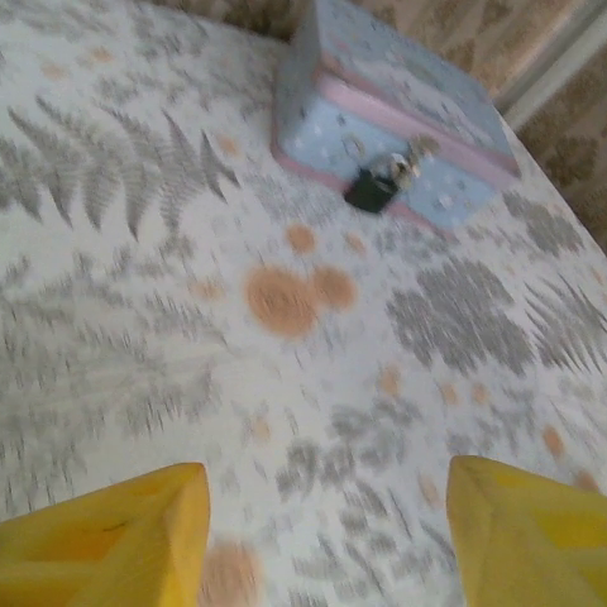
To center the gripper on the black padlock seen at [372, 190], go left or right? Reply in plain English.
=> Right for the black padlock seen at [372, 190].
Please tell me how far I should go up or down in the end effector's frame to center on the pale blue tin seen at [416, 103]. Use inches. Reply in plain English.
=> It's 2 inches up.
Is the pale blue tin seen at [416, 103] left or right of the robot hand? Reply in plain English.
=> For the pale blue tin seen at [416, 103], it's right.
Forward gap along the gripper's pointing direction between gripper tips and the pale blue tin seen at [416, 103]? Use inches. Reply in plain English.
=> That'd be 12 inches.
